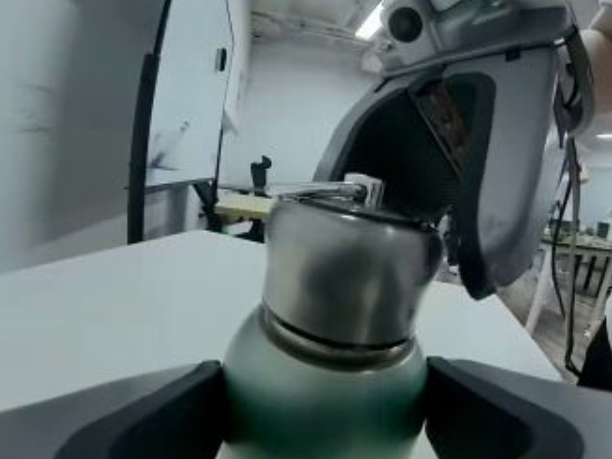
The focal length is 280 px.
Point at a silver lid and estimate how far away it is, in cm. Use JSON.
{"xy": [349, 274], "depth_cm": 7.3}
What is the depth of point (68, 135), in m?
0.652
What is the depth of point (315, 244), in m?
0.074
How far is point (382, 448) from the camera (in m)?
0.077
